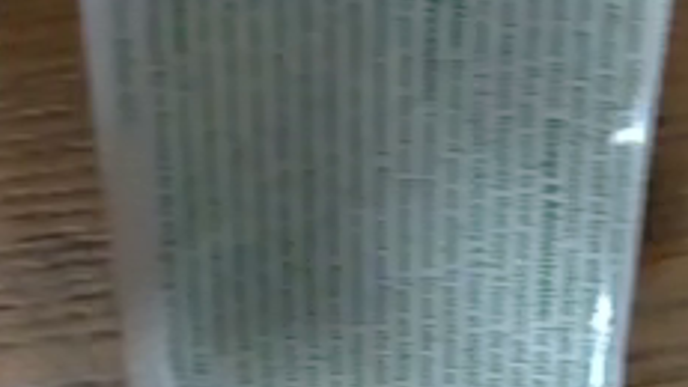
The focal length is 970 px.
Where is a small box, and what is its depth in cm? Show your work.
Location: (376, 236)
Opposite edges: (120, 291), (632, 291)
Apparent size = 632 - 120 = 512 px
Actual size ≈ 4.9 cm
Distance = focal length * actual size / apparent size = 970 * 4.9 / 512 = 9.3 cm
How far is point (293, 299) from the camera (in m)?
0.092
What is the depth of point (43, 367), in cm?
12.4
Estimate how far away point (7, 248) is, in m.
0.118
